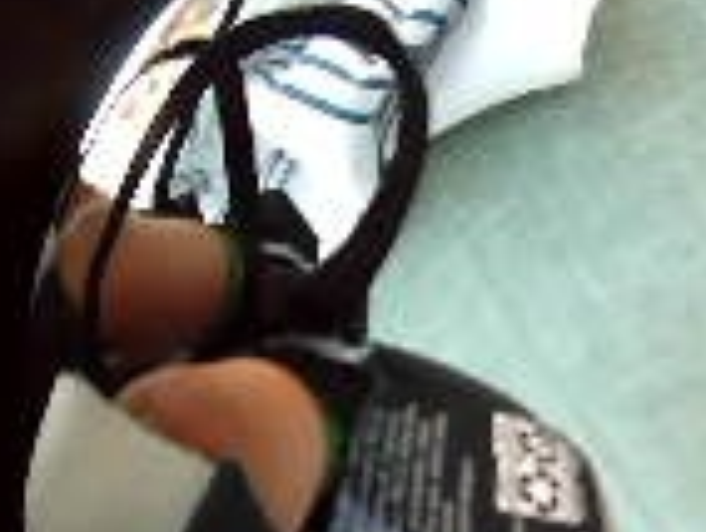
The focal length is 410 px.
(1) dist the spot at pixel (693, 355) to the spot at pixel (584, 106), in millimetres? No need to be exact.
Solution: My estimate is 96 millimetres.
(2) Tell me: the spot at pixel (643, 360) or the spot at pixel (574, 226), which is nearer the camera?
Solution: The spot at pixel (643, 360) is nearer the lens.
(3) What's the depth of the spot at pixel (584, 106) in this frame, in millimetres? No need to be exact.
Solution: The depth is 125 millimetres.
